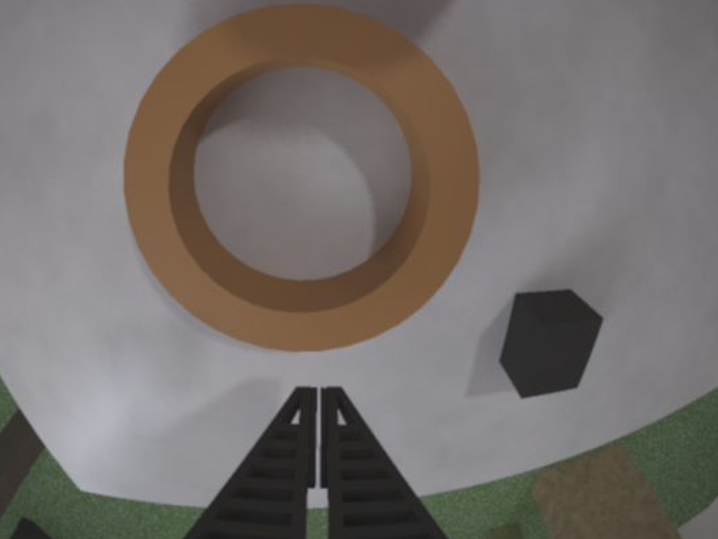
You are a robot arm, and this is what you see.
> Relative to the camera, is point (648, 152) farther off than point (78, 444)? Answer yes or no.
No
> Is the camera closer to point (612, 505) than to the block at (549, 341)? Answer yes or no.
No
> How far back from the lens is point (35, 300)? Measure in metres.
0.132
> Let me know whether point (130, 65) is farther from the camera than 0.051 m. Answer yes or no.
Yes
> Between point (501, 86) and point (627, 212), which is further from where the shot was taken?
point (627, 212)
